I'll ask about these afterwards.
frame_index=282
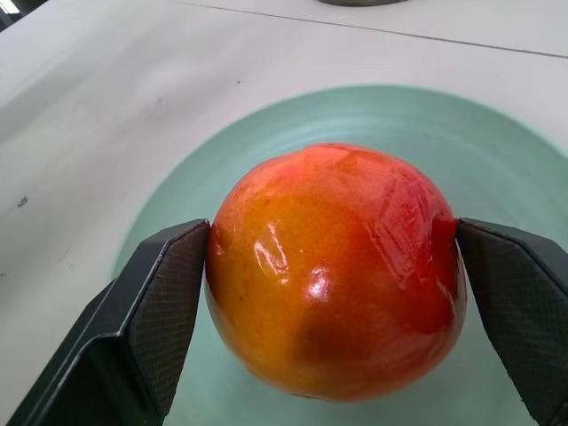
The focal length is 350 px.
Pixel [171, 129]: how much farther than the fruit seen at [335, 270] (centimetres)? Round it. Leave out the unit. 19
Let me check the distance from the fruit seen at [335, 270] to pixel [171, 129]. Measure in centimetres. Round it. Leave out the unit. 22
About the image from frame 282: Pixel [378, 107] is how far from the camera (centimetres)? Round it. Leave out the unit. 18
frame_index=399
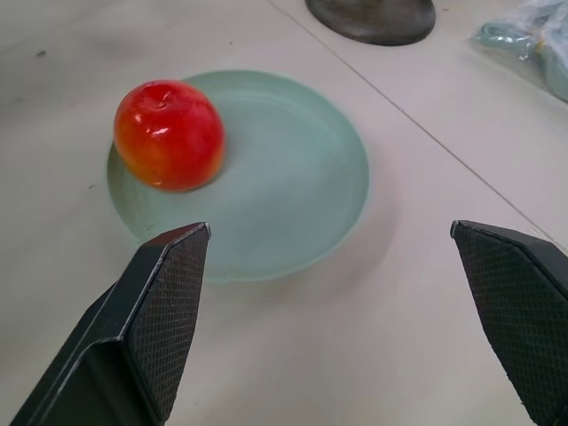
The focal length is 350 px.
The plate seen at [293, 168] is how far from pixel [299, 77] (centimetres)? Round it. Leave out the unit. 13
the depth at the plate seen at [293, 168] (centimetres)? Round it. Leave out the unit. 29
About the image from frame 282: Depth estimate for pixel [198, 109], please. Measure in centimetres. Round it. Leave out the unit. 26
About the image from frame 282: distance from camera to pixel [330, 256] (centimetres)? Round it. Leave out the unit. 8
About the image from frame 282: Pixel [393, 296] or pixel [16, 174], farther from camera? pixel [16, 174]
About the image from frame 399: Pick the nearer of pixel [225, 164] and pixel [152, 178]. pixel [152, 178]
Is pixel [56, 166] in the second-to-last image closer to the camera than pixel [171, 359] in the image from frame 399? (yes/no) No.
